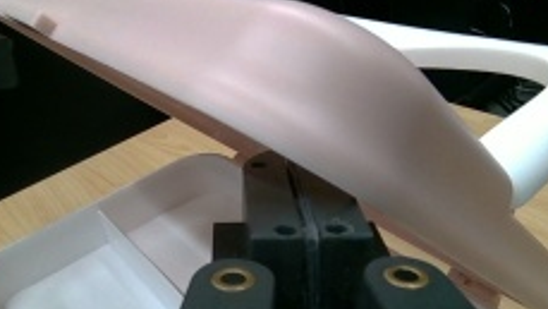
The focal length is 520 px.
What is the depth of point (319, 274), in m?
0.078
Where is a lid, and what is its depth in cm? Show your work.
Pixel: (252, 65)
Endpoints: (271, 147), (339, 18)
Size in pixels = √((339 - 271)² + (147 - 18)²) = 146 px
True size ≈ 2.3 cm
Distance from the camera = focal length · true size / size in pixels = 520 · 2.3 / 146 = 8.2 cm
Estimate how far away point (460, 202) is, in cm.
9.8
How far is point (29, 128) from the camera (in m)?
1.040
